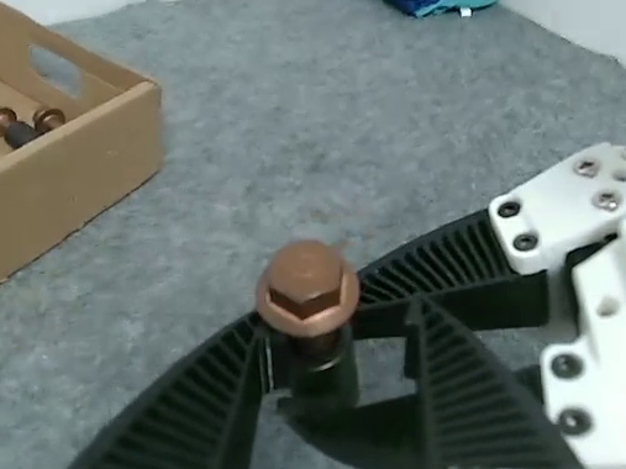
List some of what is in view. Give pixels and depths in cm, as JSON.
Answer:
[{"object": "bolt", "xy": [308, 284], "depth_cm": 10.9}]

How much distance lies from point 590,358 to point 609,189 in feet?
0.150

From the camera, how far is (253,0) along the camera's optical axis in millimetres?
585

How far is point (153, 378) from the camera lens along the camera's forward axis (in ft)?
0.893

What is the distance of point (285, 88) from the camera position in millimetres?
472

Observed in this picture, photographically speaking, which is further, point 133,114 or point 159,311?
point 133,114

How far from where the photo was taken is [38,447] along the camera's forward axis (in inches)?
9.55

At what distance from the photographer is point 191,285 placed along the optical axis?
12.35 inches

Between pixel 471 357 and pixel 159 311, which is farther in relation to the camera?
pixel 159 311

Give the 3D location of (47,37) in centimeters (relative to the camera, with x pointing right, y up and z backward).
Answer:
(-17.0, 12.6, -36.0)

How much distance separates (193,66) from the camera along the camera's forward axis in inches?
18.65

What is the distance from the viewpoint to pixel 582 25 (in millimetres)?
658

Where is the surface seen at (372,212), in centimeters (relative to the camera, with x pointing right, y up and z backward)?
(4.1, 1.5, -38.0)

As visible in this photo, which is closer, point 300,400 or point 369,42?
point 300,400

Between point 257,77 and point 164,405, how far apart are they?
0.415 meters

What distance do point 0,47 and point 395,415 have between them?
1.302 ft

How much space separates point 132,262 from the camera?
0.318m
